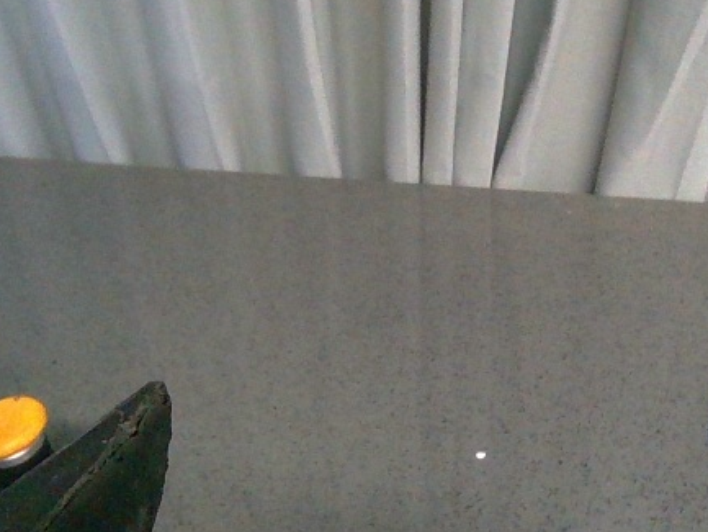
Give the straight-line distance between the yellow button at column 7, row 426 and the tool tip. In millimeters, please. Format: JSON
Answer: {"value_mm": 298}
